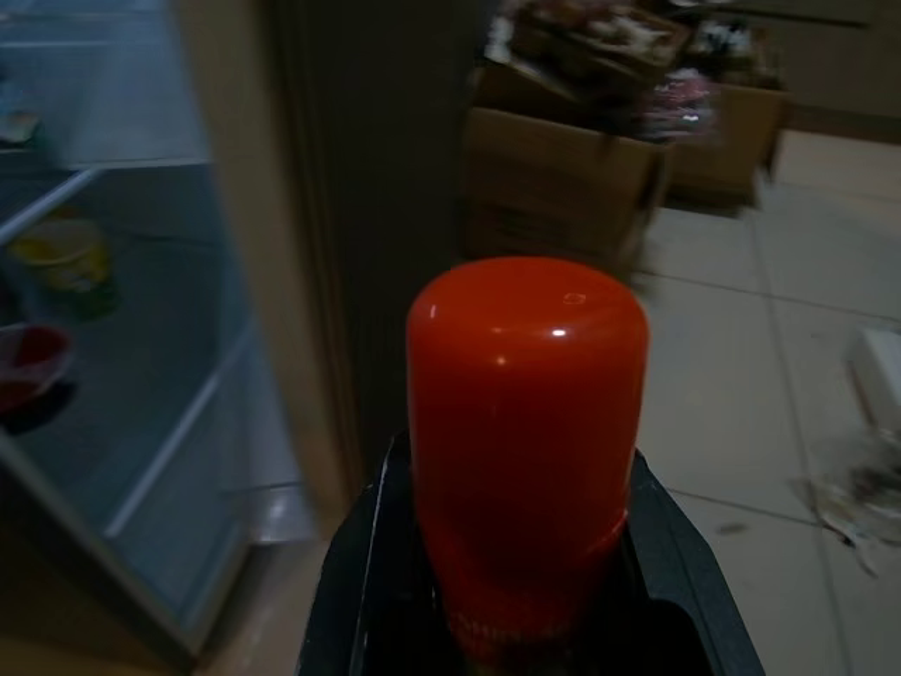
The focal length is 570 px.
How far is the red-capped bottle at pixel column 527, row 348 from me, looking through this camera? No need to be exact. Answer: ~6 centimeters
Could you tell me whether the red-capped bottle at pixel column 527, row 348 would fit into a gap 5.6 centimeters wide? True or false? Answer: true
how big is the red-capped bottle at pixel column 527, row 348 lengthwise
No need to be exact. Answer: ~5 centimeters
